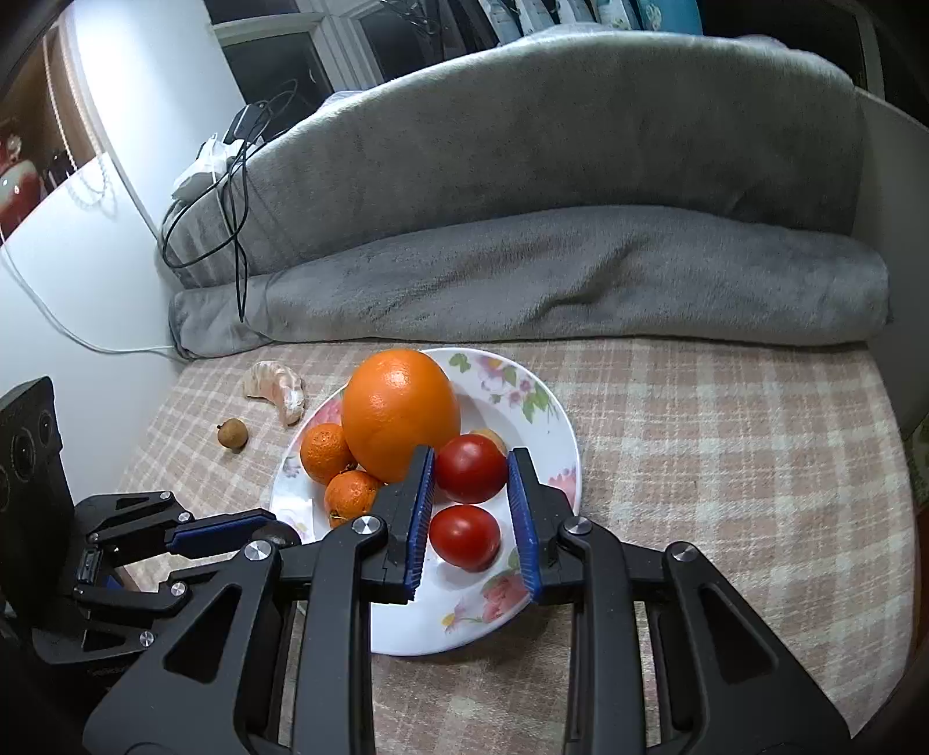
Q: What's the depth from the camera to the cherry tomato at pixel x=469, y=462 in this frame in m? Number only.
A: 0.114
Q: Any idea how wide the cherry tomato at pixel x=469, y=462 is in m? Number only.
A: 0.024
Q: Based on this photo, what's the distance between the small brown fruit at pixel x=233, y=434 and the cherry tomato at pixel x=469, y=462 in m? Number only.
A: 0.263
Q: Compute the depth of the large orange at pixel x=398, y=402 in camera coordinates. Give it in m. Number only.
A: 0.168
